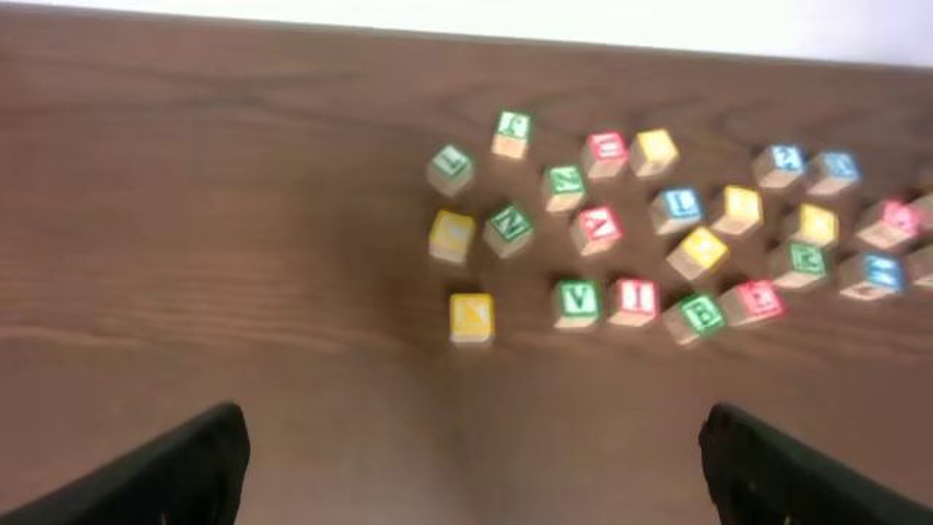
(1) How far should the end effector advance along its axis to be level with the yellow-faced cube? A rough figure will do.
Solution: About 24 centimetres
